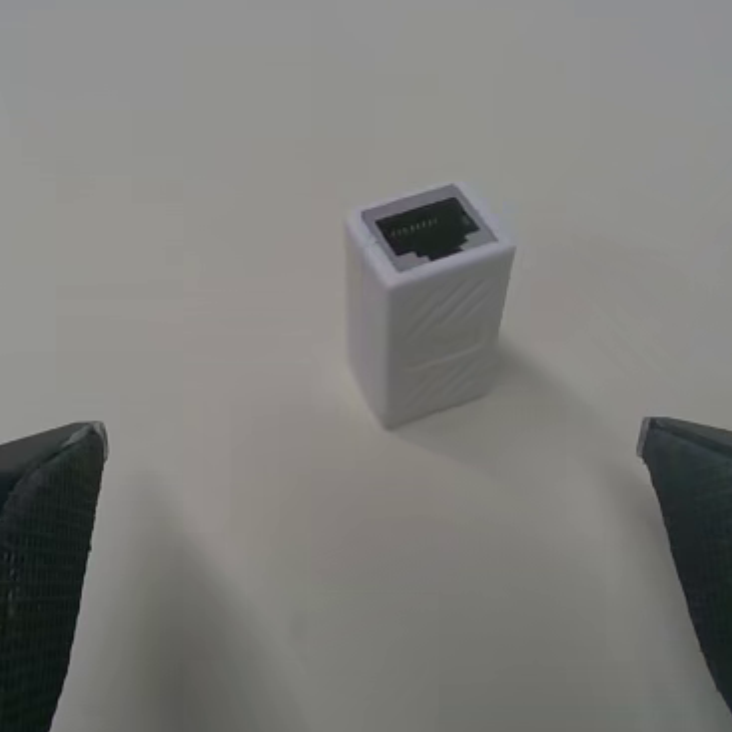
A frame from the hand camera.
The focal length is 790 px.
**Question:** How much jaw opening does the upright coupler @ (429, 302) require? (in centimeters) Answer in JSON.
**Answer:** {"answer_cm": 2.2}

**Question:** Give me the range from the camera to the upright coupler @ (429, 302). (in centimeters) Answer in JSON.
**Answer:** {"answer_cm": 10.5}

